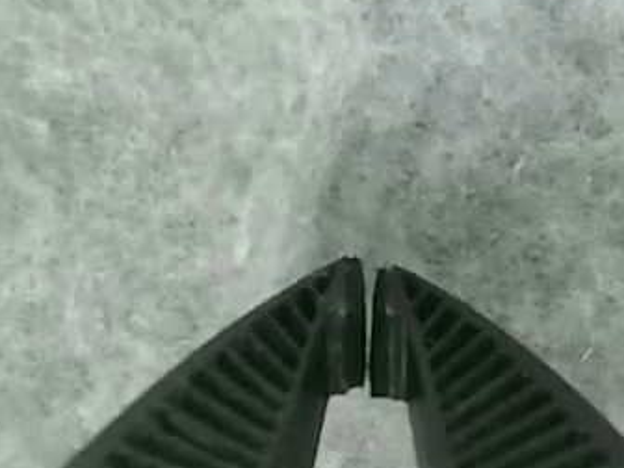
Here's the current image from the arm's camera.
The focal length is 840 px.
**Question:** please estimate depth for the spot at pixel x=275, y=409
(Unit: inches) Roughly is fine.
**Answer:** 4 in.

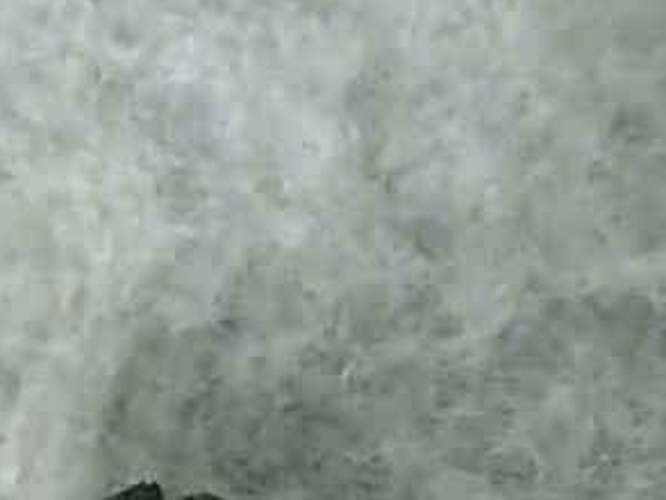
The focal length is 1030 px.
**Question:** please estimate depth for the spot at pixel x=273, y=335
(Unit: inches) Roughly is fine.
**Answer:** 5 in.

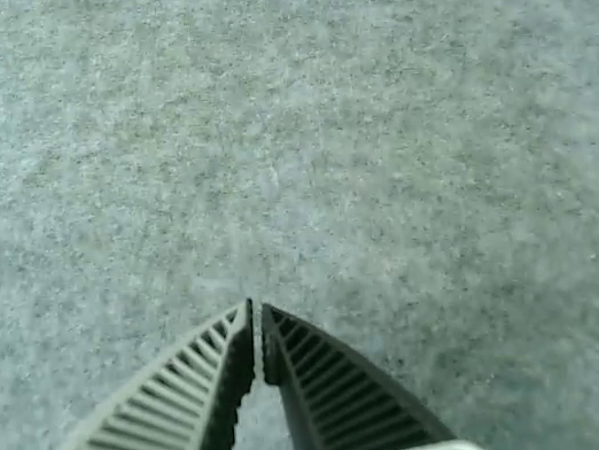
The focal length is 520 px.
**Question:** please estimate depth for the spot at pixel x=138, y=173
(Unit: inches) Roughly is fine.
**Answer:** 8 in.

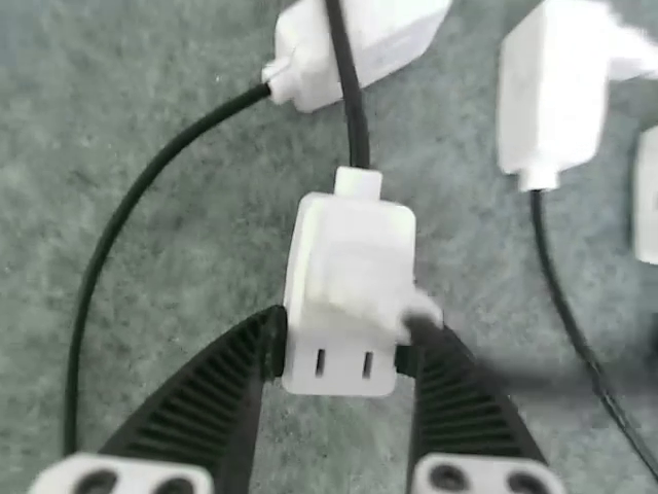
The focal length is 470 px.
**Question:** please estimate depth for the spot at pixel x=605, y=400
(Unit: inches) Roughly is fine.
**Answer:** 6 in.

